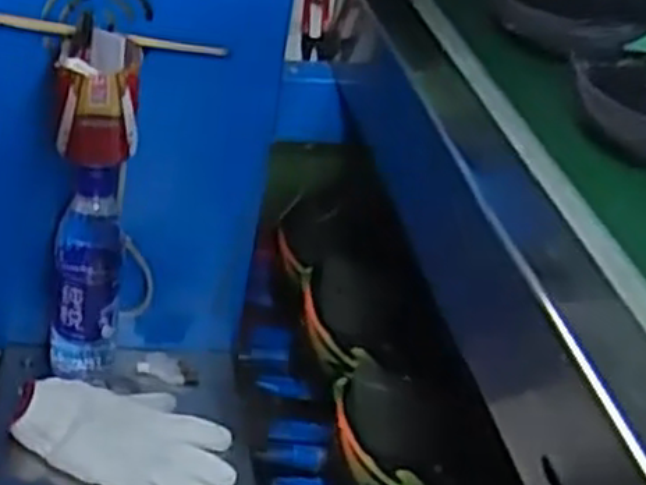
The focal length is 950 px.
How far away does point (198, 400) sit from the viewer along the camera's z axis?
90.0 cm

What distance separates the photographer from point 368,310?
92.7 cm

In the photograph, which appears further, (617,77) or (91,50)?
(91,50)

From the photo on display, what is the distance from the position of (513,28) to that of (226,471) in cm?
42.0

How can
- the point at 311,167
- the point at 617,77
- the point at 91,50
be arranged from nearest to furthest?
the point at 617,77, the point at 91,50, the point at 311,167

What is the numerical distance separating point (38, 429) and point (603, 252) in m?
0.493

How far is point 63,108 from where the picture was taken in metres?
0.709

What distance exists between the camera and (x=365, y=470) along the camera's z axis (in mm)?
828

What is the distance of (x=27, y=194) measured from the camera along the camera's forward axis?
0.812m

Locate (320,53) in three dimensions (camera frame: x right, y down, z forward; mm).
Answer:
(-6, -160, 834)

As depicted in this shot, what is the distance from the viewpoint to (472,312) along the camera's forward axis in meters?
0.803

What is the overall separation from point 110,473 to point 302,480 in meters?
0.191

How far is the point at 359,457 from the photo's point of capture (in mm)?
830

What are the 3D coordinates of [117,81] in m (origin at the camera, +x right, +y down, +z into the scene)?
(-0.153, -0.121, 0.698)

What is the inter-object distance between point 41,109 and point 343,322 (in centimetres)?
36.5

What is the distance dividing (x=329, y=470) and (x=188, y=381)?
153 millimetres

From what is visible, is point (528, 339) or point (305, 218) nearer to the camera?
point (528, 339)

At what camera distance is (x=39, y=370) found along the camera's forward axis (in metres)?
0.884

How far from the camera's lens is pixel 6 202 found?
2.702ft

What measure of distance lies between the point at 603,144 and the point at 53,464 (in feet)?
1.601

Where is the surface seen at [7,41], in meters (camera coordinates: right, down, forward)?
(-0.251, -0.163, 0.729)

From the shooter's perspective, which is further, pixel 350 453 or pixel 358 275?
pixel 358 275

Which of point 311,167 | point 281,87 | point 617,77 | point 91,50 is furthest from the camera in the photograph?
point 311,167
